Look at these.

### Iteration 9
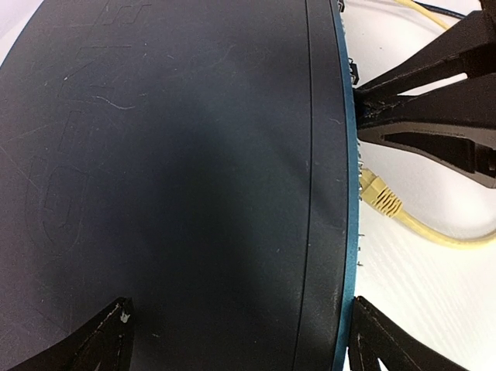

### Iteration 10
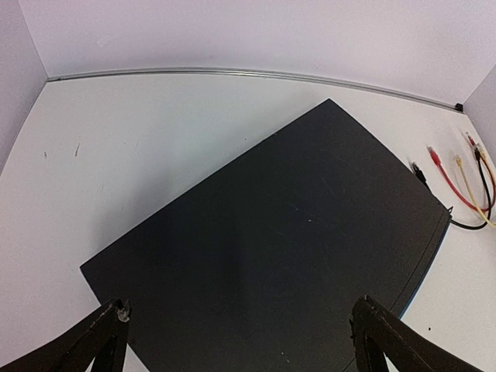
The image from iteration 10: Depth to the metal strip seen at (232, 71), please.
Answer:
It's roughly 0.519 metres from the lens.
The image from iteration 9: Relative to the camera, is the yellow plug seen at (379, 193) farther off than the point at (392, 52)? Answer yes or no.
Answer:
no
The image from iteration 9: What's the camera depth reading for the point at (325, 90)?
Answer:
About 0.112 metres.
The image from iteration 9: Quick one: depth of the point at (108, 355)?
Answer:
The point at (108, 355) sits about 0.072 metres away.
